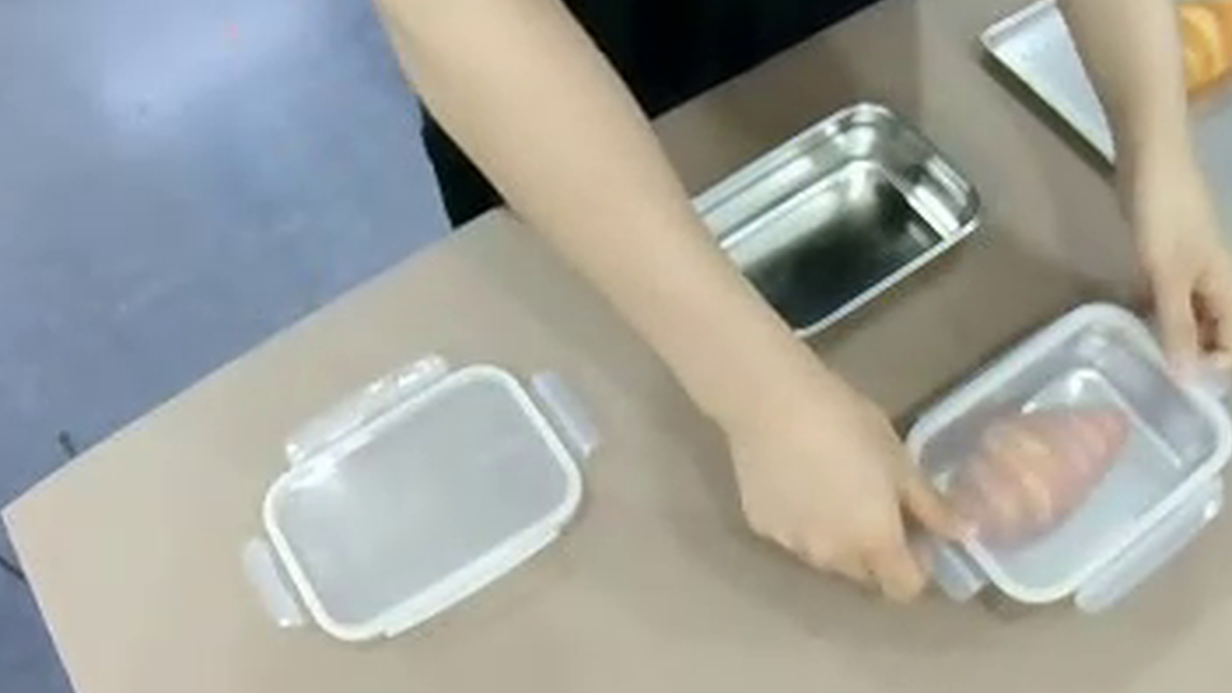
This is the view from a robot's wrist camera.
- I need the length of the container at x=439, y=477.
- 236 mm
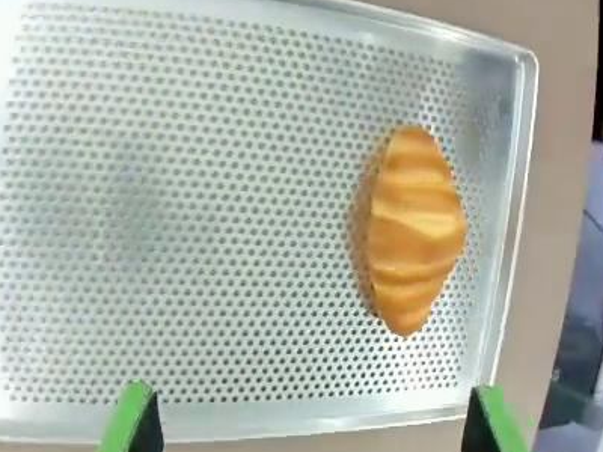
- I need the length of the croissant.
- 138 mm
